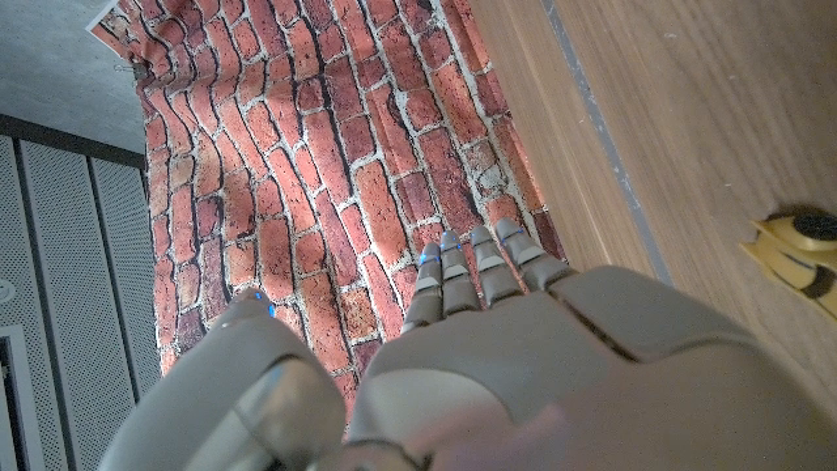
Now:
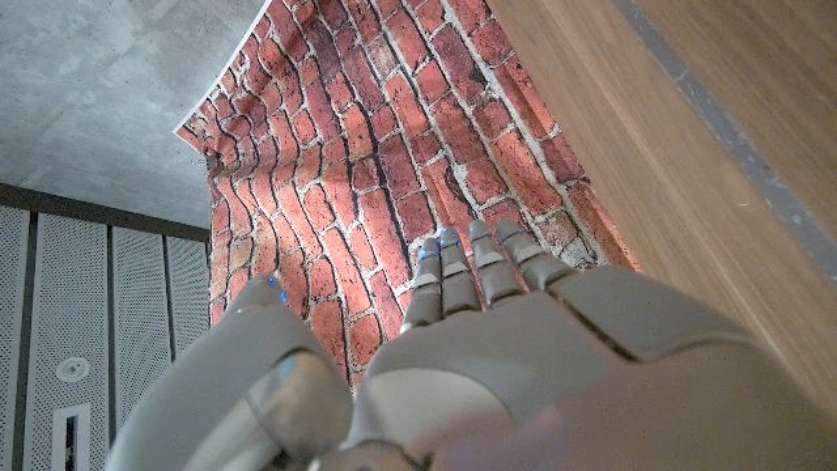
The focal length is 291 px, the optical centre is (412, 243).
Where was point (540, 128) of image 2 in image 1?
[476, 63]
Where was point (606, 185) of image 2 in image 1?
[521, 122]
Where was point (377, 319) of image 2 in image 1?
[322, 236]
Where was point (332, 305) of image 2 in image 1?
[279, 222]
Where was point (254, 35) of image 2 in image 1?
out of view
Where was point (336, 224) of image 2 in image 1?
[282, 144]
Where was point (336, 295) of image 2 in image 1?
[283, 213]
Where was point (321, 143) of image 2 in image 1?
[265, 59]
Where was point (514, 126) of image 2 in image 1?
[454, 58]
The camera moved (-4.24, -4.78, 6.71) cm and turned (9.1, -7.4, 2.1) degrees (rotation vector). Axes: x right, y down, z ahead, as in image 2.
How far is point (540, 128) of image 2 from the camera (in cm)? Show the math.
Same point in image 1: (476, 63)
Lens distortion: small, but non-square pixels can throw off triangulation
Depth by eye ≈ 54.2 cm
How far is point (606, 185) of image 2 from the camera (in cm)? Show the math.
Same point in image 1: (521, 122)
Lens distortion: small, but non-square pixels can throw off triangulation
Depth by eye ≈ 42.9 cm
